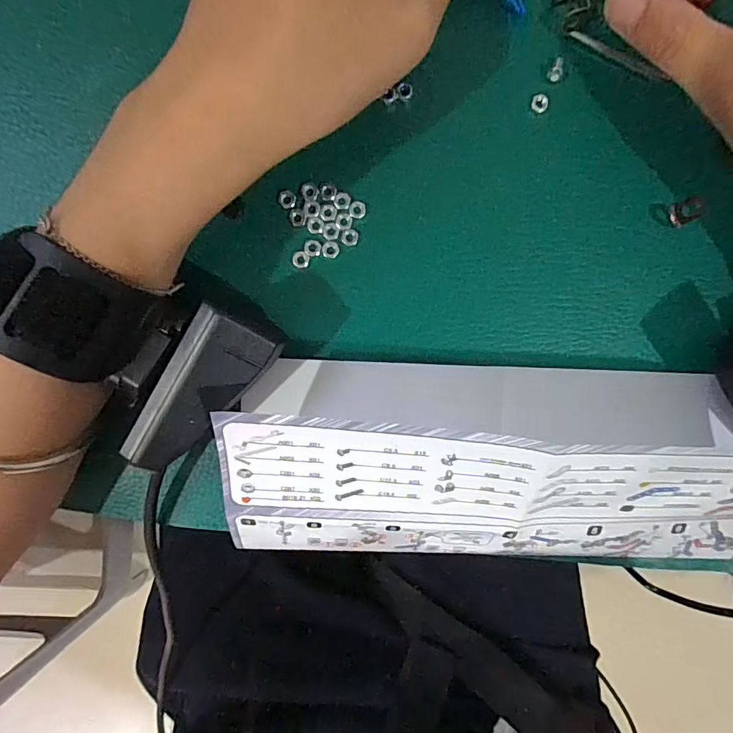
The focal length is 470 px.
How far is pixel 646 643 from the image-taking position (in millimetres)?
523

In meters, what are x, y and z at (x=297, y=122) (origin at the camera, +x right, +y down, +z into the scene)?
(-0.021, -0.073, 0.139)

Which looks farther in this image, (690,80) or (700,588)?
(700,588)

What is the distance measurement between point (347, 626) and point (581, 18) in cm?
37.4

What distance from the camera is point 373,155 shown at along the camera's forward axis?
0.637ft

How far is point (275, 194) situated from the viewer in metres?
0.194

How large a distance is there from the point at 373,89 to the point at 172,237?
7.8 centimetres

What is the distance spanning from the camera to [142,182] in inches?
5.24

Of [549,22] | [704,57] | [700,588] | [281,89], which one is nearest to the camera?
[281,89]

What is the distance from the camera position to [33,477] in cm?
16.9

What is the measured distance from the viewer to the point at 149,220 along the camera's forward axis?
0.137 meters

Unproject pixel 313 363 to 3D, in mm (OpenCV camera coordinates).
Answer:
(-23, -1, 200)

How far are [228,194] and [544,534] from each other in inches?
7.00

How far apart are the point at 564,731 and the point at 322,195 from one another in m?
0.343

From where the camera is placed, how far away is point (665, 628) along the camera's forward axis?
51.4 cm

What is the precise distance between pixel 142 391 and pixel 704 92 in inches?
8.70

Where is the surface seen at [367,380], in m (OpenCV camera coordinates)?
(0.000, 0.006, 0.201)

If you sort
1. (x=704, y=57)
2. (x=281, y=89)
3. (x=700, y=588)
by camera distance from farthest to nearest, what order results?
(x=700, y=588) > (x=704, y=57) > (x=281, y=89)

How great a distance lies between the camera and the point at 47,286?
5.30 inches

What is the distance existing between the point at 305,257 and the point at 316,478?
9.1 cm

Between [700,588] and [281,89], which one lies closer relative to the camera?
[281,89]

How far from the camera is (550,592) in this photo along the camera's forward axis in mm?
381
